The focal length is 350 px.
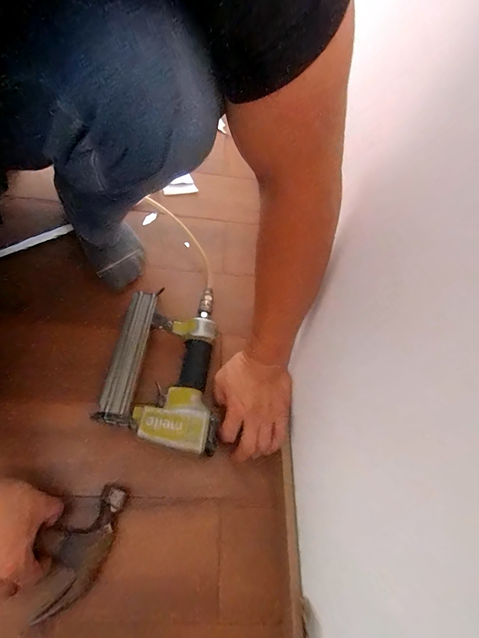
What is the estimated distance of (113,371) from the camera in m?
0.506

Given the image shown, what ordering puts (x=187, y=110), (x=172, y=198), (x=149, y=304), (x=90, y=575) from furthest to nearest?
(x=172, y=198) > (x=149, y=304) > (x=90, y=575) > (x=187, y=110)

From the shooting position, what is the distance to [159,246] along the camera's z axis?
2.155 ft

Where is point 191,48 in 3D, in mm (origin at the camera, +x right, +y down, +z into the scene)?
(-38, -215, 270)

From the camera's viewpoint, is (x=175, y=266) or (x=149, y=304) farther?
(x=175, y=266)

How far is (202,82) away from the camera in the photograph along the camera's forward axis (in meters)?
0.282

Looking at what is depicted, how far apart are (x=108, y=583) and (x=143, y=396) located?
23.5cm

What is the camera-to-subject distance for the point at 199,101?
29.3 cm

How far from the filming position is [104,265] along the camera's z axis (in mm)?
597

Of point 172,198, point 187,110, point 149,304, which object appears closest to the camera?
point 187,110

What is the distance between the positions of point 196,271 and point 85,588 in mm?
482

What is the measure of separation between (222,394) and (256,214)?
0.437 metres

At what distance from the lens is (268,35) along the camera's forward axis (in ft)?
0.740

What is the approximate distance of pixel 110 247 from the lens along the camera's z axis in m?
0.596

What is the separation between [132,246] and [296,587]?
0.552 meters

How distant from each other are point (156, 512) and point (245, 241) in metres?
0.483

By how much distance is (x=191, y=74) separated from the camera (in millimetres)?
283

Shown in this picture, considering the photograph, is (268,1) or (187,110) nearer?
(268,1)

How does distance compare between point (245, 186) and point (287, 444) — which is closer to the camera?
point (287, 444)

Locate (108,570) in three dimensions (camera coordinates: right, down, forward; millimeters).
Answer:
(-165, 319, 433)

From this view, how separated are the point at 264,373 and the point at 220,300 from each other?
0.225m

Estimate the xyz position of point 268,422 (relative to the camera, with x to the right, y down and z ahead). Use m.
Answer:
(0.040, 0.141, 0.476)

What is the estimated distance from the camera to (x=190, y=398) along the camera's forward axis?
19.37 inches
